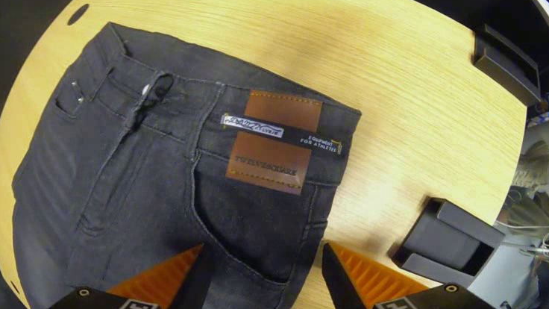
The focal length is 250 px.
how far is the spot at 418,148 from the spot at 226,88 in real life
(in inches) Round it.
~6 inches
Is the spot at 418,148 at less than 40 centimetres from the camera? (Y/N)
Y
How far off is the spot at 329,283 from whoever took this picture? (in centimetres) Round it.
12 centimetres or so.
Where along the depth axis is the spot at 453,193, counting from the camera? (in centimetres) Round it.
Its depth is about 14 centimetres.
